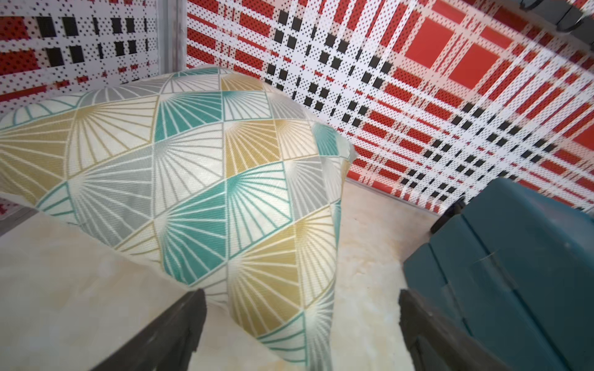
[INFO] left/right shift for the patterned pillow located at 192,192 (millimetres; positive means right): -105
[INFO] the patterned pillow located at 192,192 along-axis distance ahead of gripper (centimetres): 11.7
